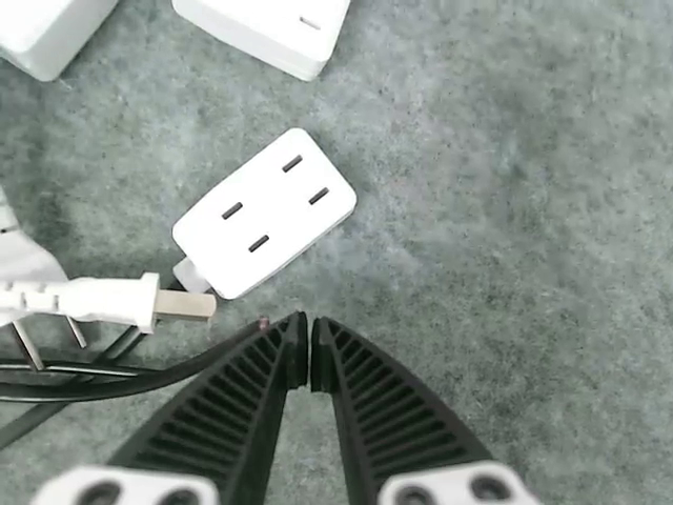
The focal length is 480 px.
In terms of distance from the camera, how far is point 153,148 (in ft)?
0.507

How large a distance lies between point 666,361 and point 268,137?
159 millimetres

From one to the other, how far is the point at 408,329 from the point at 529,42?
4.38 inches

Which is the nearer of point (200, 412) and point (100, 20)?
point (200, 412)

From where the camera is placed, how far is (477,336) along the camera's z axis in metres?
0.162

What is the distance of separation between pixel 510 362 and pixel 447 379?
0.023 metres

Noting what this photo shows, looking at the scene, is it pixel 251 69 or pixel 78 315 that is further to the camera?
pixel 251 69

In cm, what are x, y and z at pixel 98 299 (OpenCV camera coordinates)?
(-6.2, 1.4, 12.8)

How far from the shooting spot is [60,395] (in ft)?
0.462

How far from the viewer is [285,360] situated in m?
0.115

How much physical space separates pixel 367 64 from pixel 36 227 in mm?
119

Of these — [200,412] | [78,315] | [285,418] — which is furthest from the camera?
[285,418]

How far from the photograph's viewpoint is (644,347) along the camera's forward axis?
168 millimetres

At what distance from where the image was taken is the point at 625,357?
0.549 ft

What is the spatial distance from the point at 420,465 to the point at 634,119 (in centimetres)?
15.8

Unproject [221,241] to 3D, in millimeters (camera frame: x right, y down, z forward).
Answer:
(-32, -2, 139)

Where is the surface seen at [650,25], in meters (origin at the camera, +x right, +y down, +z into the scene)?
(0.119, -0.083, 0.178)

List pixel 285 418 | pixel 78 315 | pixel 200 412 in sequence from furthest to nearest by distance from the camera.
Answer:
pixel 285 418, pixel 78 315, pixel 200 412

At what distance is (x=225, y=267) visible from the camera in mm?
139

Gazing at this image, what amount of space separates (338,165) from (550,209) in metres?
0.076

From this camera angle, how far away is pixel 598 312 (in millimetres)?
167

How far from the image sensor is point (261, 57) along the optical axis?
0.515 feet
